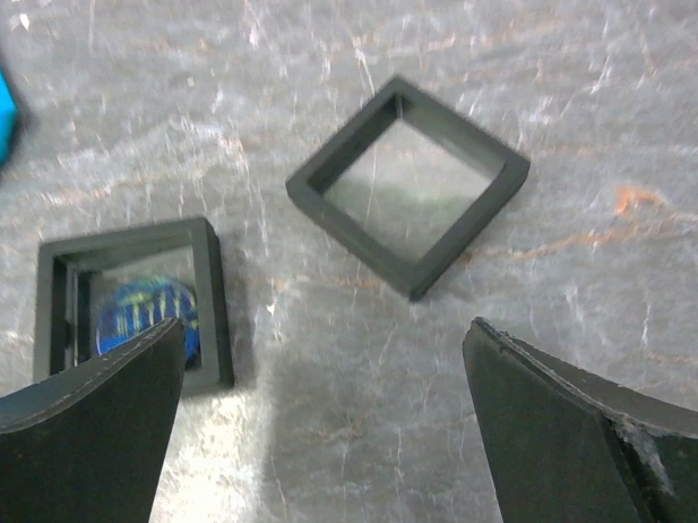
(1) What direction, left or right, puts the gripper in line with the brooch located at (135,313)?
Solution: left
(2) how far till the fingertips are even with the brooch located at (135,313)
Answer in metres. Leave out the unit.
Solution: 0.029
